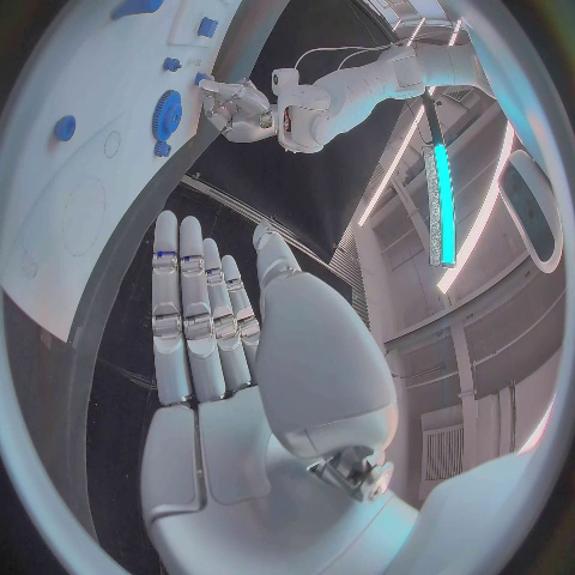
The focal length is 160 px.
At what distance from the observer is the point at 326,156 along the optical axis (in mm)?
1026

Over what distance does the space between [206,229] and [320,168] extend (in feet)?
2.875

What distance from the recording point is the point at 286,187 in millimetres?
1097

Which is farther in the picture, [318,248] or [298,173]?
[318,248]

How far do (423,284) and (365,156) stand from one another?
80.14 inches

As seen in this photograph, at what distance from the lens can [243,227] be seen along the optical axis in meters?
0.901

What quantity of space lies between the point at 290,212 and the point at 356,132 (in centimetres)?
74.4

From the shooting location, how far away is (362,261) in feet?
6.517

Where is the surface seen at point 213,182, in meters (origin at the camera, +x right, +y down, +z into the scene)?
(-0.463, -0.566, 0.954)

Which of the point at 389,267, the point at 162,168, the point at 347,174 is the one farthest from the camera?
the point at 389,267

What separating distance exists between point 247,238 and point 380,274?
2.163 metres

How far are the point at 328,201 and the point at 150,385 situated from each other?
58.76 inches

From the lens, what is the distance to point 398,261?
247.1 cm

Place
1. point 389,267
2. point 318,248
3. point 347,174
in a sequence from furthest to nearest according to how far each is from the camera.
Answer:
point 389,267, point 318,248, point 347,174

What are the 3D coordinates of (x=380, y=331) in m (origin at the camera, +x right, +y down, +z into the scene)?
(1.171, 0.424, 1.698)

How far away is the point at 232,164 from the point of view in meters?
0.933

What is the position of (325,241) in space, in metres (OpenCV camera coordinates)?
(0.389, -0.329, 1.408)

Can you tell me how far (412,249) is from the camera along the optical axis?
2292 millimetres

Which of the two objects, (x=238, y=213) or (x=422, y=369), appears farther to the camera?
(x=422, y=369)

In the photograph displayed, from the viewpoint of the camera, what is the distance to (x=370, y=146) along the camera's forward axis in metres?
1.020

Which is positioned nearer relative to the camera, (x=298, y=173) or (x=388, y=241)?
(x=298, y=173)

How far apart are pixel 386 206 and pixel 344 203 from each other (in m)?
2.274

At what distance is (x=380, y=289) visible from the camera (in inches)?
80.76
